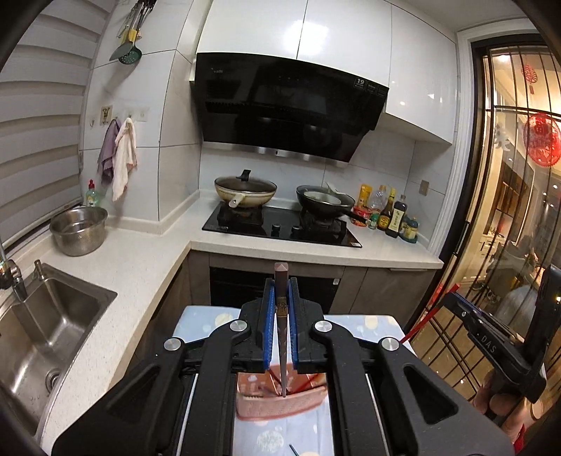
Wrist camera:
What's the camera depth reading for the pink holder near <281, 403>, in centimetres? Digits only.
Answer:
26.6
I need to know which is nearer the camera, the spot at pixel <223, 77> or the spot at pixel <137, 268>.
Answer:
spot at pixel <137, 268>
How far are the pink holder near <281, 403> and the spot at pixel <223, 77> from each other, in centimetres? Digits only.
Answer:
110.4
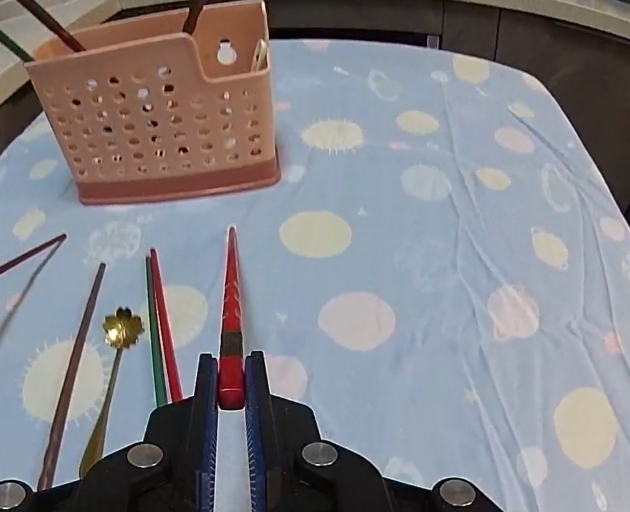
What's the camera depth reading for the spot at pixel <427, 458>, in centimetres? Digits only.
Answer:
22.0
I need to know which is nearer the camera, the spot at pixel <450, 147> or the spot at pixel <439, 53>.
Answer:
spot at pixel <450, 147>
How far are the spot at pixel <450, 147> and the spot at pixel <427, 458> from each other, in centimetres? Digits only.
Answer:
29.5
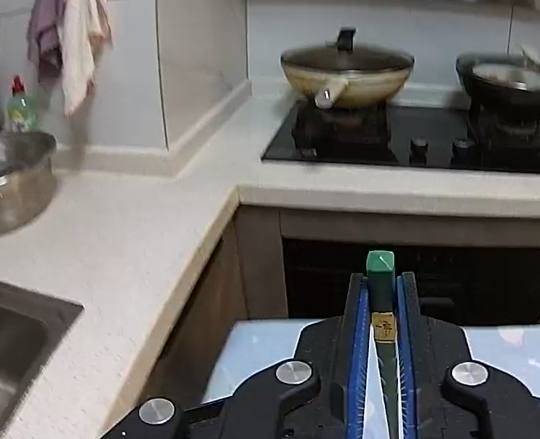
What's the camera depth reading for the spot at pixel <104, 404>, in centimetres? Digits only.
Answer:
43.1
I need to know which is nearer the camera, the spot at pixel <234, 115> or the spot at pixel <413, 323>.
Answer:
spot at pixel <413, 323>
How far are the spot at pixel <67, 112> and the spot at pixel <104, 404> from each other, in centimetres? Digits only.
Answer:
54.3
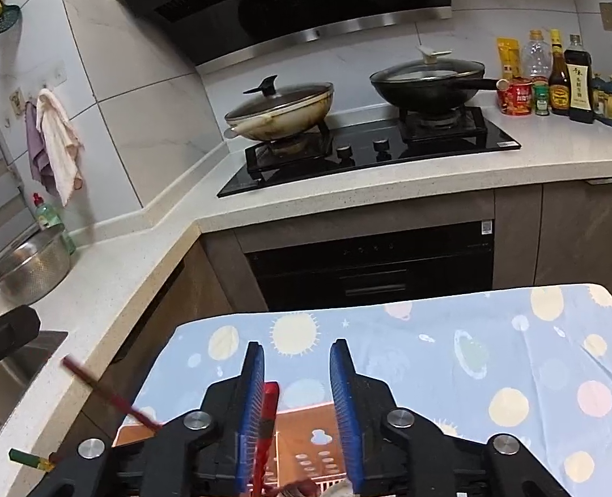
What's the camera depth reading for the spot at pixel <161, 463>, in centimetres? Digits only.
Answer:
6.0
I need to know which is nearer the camera, the spot at pixel <469, 81> or the spot at pixel <28, 228>.
Answer:
spot at pixel <469, 81>
How far are the spot at pixel <469, 81> and the spot at pixel <460, 317> from each other, in centimetres? Digits only.
Answer:
53.1
